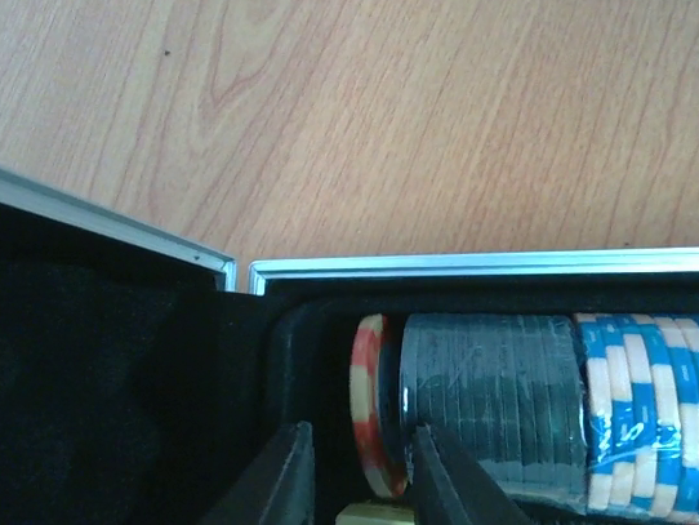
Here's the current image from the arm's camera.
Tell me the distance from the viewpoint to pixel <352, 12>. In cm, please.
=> 16.8
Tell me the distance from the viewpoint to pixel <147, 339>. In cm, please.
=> 10.9
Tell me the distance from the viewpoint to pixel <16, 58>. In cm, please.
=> 20.9
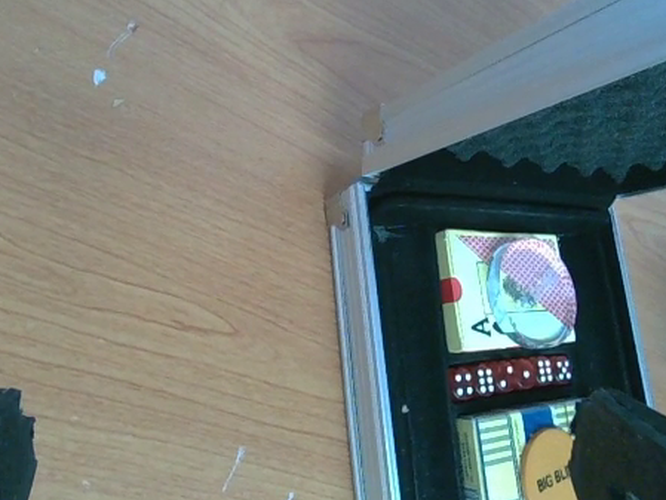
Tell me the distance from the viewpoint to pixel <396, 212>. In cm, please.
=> 29.9
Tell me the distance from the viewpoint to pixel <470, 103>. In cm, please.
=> 22.6
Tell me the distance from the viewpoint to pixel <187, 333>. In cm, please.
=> 25.9
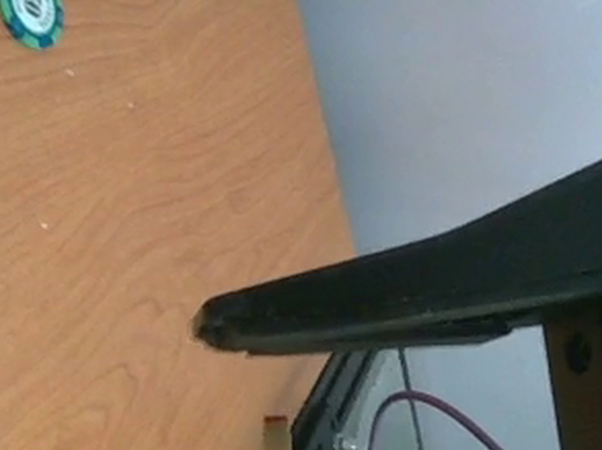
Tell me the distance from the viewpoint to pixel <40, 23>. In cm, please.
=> 35.4
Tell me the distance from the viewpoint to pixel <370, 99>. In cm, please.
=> 72.3
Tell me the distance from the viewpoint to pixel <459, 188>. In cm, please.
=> 73.2
